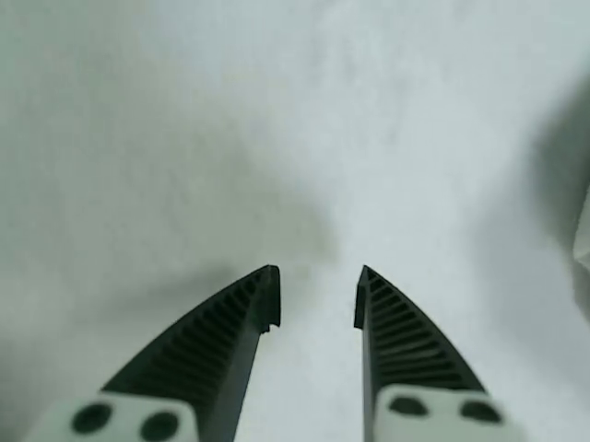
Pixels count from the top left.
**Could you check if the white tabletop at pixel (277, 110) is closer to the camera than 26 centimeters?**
Yes.

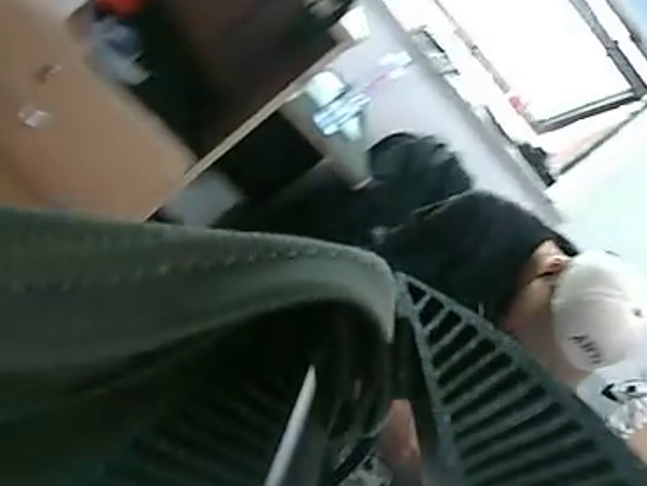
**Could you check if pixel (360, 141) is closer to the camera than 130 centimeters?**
No.

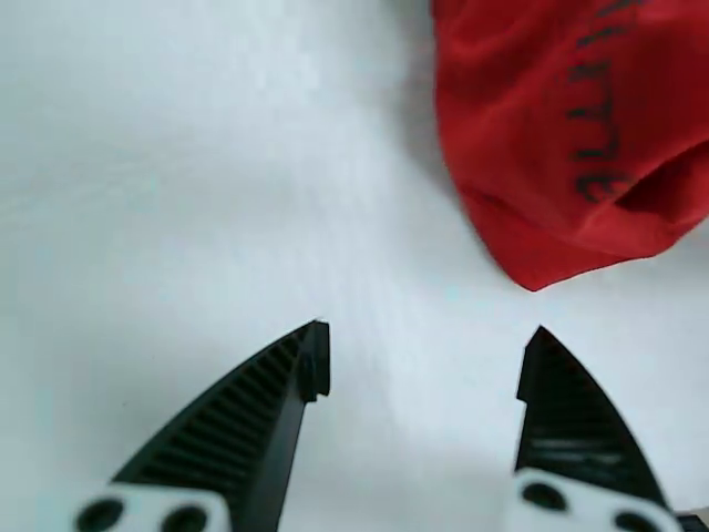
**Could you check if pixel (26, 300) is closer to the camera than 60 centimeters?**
Yes.

